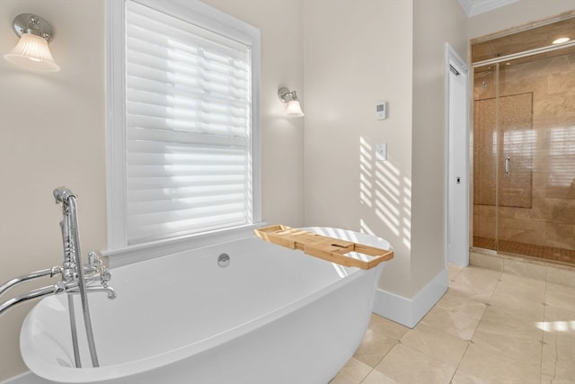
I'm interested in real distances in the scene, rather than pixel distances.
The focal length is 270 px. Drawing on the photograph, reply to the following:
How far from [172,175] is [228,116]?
0.62 m

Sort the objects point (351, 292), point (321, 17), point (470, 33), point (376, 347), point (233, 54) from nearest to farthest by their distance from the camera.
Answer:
point (351, 292) → point (376, 347) → point (233, 54) → point (321, 17) → point (470, 33)

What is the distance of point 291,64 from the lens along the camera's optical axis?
2426 mm

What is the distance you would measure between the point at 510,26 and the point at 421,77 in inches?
68.0

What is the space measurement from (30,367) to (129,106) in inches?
51.7

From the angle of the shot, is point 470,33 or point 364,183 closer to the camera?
point 364,183

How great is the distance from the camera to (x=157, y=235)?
1680 mm

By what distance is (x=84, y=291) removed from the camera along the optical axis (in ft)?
2.89

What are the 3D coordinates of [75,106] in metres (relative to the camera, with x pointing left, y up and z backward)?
(1.06, 0.43, -1.34)

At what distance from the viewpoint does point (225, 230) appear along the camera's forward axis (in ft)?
6.46

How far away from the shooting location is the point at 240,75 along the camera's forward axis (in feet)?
6.82

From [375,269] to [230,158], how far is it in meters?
1.29

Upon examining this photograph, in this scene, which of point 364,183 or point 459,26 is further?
point 459,26

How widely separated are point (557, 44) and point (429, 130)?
195cm

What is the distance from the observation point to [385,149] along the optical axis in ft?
6.59

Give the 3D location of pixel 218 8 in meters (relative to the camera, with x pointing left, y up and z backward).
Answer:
(0.48, 1.28, -1.89)

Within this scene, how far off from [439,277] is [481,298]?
0.39 metres

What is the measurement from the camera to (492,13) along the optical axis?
2830 mm

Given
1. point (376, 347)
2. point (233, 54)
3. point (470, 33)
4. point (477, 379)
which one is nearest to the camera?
point (477, 379)

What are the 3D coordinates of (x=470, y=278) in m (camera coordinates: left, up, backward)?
(-1.86, -0.88, -2.74)

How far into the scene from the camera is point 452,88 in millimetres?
2994

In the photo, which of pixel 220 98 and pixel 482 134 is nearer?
pixel 220 98

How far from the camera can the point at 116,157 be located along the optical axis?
146cm
